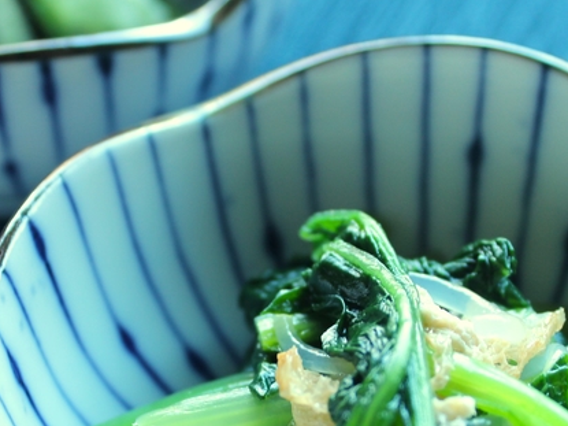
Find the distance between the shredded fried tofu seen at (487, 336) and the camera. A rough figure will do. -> The camera is separated from the shredded fried tofu seen at (487, 336) by 203 mm.
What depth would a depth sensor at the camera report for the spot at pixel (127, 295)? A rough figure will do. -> The spot at pixel (127, 295) has a depth from the camera of 240 mm.
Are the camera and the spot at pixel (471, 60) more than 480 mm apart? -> no
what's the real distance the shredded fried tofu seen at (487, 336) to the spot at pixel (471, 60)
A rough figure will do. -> distance from the shredded fried tofu seen at (487, 336) to the spot at pixel (471, 60) is roughly 54 mm
